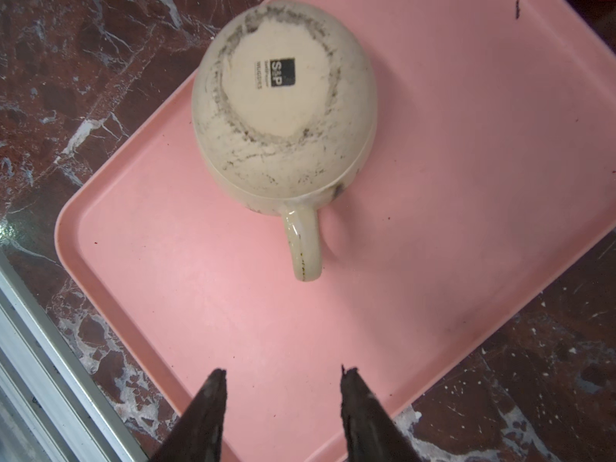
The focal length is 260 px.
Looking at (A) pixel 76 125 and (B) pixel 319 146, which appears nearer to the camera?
(B) pixel 319 146

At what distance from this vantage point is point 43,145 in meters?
0.19

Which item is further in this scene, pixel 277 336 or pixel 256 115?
pixel 277 336

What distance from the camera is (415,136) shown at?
202mm

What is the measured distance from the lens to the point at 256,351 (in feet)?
0.65

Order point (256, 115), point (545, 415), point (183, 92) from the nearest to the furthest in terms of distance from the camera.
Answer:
point (256, 115) → point (183, 92) → point (545, 415)

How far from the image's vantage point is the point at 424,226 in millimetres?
202

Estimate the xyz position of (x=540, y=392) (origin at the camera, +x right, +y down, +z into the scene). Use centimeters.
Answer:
(16.8, 11.1, 20.9)

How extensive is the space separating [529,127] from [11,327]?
43.2 cm

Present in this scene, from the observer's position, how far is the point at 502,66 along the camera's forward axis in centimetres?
20.4

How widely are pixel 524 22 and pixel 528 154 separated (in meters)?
0.09

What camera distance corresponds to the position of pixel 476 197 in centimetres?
20.4

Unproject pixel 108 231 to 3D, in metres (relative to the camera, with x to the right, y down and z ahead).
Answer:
(-0.161, 0.000, 0.193)

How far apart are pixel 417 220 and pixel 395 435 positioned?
0.517 feet

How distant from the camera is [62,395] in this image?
0.19 m

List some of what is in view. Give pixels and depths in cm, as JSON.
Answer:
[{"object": "tray", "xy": [441, 200], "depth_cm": 20.3}]

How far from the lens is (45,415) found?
19.3 cm

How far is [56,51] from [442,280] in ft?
1.15
